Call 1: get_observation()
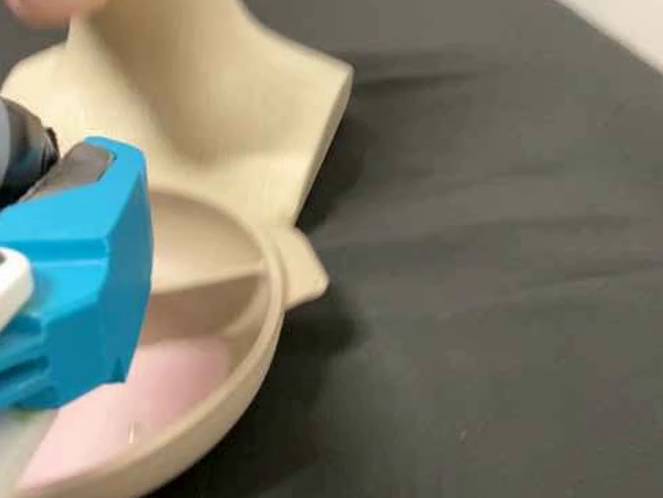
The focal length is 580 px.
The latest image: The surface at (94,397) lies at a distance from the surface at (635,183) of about three hundred sixteen millimetres.
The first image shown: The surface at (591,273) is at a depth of two hundred ninety-seven millimetres.
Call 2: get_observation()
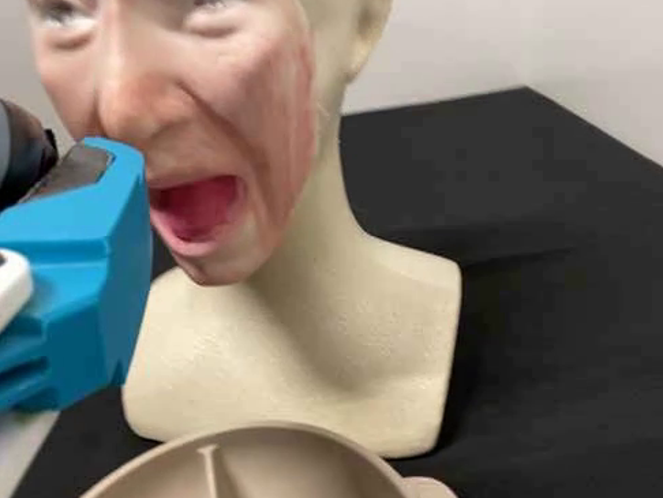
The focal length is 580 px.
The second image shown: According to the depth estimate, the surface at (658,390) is three hundred forty-two millimetres from the camera.
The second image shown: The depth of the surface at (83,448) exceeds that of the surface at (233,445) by seventy-five millimetres.
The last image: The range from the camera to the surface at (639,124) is six hundred twenty-eight millimetres.
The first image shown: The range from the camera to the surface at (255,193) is three hundred eighteen millimetres.
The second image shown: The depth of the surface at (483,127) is seven hundred seventy-five millimetres.
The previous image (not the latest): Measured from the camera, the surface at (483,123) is four hundred twenty-one millimetres away.
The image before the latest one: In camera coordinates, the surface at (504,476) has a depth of two hundred seventeen millimetres.
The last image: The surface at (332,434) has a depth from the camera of two hundred seventy-nine millimetres.
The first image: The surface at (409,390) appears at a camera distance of two hundred forty-eight millimetres.
